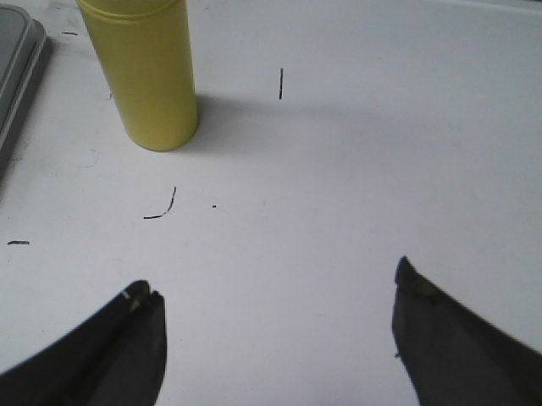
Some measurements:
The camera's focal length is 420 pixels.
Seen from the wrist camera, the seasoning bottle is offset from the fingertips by 83 millimetres to the left.
